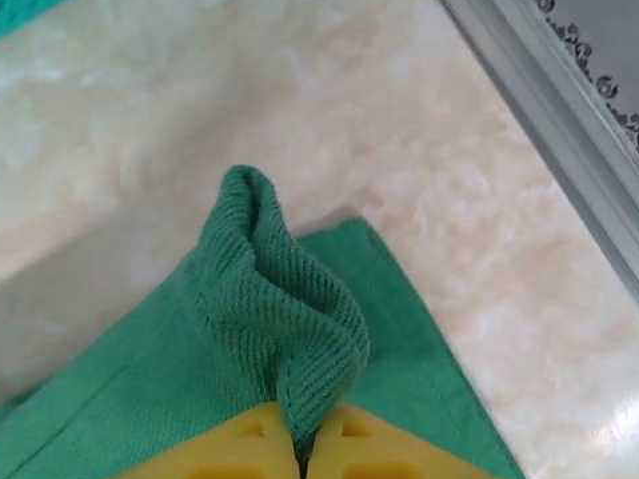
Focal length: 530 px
the aluminium frame rail near (568, 136) distance from lens	10.7 inches.
the surface at (62, 4) distance from lens	9.9 inches.
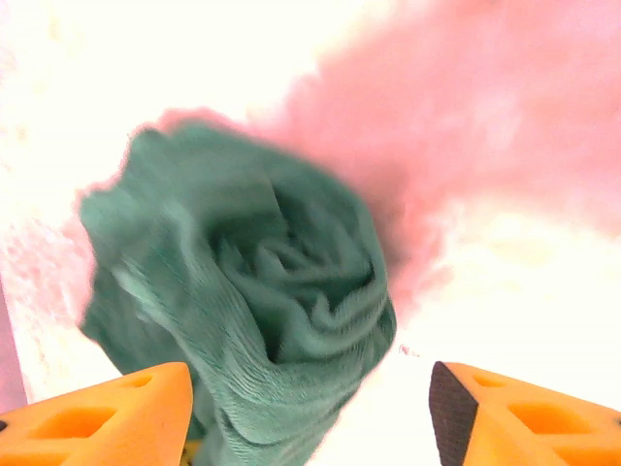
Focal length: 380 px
the surface at (436, 299) distance from lens	6.8 inches.
the surface at (99, 21) distance from lens	12.1 inches.
